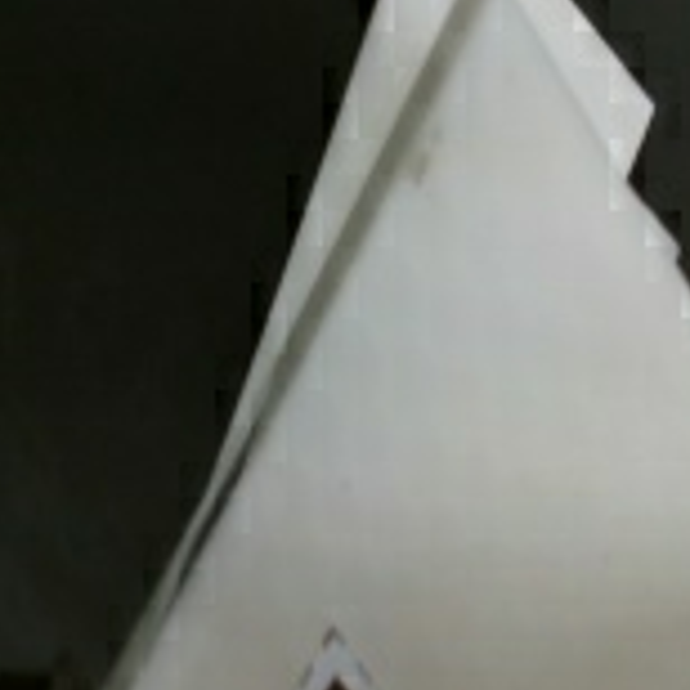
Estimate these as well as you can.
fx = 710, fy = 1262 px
From the camera, how far is pixel (499, 427), in centimetres? Round it. -> Approximately 8 centimeters.
Pixel (168, 333) is it farther from camera than pixel (584, 414)? Write 1 for yes and 0 for no. -> 1
Say which is nearer to the lens: pixel (504, 651) or pixel (185, 284). -> Pixel (504, 651).
distance pixel (383, 141) and pixel (584, 414)
(in centimetres) Round it. -> Approximately 5 centimeters.
Do you think pixel (383, 141) or pixel (598, 383) is closer to the camera? -> Pixel (598, 383).
From pixel (499, 427), how far is pixel (598, 383), in centimetres? Round it. -> Approximately 1 centimeter.
Measure how far pixel (185, 284) and pixel (504, 651) are from each other. (in centimetres) Round it. -> Approximately 20 centimeters.
